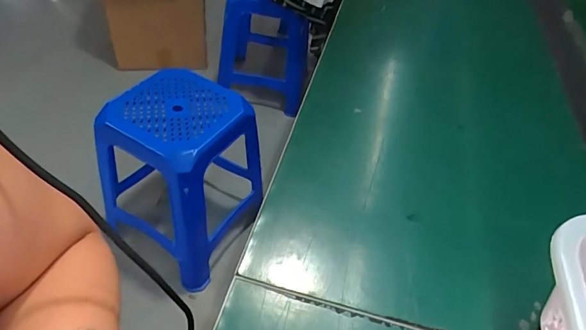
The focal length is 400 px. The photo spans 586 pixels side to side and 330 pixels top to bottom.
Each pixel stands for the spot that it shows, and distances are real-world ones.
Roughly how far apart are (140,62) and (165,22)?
0.538 ft

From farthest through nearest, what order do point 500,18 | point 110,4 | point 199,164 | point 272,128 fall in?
point 272,128
point 110,4
point 500,18
point 199,164

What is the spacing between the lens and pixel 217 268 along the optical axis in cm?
97.8

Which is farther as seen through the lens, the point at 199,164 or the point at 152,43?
the point at 152,43

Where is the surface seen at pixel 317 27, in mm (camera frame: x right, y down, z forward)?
(66, -365, 1051)

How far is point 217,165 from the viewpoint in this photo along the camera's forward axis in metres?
1.064

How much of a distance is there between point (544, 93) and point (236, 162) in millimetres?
685

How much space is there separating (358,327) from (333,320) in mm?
18

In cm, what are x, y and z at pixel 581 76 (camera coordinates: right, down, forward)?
(51.5, -15.9, 70.6)

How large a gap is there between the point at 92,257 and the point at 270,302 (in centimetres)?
13.4

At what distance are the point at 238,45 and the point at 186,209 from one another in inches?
25.99

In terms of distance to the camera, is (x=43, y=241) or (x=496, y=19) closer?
(x=43, y=241)

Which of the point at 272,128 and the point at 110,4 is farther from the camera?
the point at 272,128

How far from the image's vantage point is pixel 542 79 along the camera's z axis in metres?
0.740

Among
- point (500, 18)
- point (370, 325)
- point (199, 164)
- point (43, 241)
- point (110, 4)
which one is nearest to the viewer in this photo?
point (43, 241)

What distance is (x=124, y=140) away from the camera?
75.8 centimetres

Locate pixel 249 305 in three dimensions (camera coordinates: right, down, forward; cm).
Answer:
(-3.1, 9.9, 27.9)

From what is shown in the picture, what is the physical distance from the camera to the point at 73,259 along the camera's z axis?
10.76 inches

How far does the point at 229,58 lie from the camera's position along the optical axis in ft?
4.245

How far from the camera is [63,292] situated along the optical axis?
0.832ft

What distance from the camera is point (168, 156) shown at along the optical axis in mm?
730

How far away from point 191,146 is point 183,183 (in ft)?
0.230

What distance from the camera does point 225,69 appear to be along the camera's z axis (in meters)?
1.338
